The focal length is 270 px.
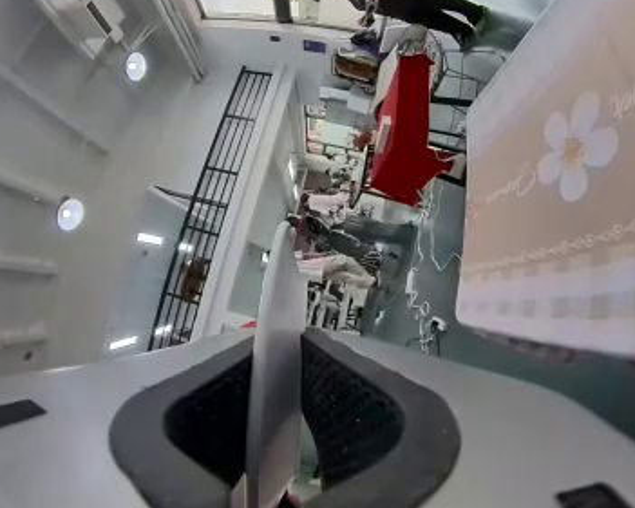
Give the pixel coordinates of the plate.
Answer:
[275, 322]

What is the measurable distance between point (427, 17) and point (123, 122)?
615.6 centimetres

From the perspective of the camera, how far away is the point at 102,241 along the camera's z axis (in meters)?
4.875

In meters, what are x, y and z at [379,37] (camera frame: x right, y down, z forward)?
(1.089, -3.461, 3.539)

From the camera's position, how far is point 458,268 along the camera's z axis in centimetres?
191.2

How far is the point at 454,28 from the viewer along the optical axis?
1.855 metres

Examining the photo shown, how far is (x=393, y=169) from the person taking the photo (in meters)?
1.654

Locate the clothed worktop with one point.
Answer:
[616, 159]

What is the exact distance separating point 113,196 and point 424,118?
6.142 meters

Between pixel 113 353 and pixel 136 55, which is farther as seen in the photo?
pixel 113 353

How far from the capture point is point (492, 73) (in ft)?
5.074

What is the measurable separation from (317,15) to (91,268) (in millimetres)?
6869

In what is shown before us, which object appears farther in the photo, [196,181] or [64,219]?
[196,181]

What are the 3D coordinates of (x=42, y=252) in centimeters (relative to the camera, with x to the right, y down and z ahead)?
(-533.6, 24.9, 394.8)

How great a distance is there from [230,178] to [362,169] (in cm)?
309.8

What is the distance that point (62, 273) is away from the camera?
15.041ft

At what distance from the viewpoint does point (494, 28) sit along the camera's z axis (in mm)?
1479

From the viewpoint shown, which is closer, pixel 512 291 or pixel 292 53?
pixel 512 291

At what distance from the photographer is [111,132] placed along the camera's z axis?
4518 mm
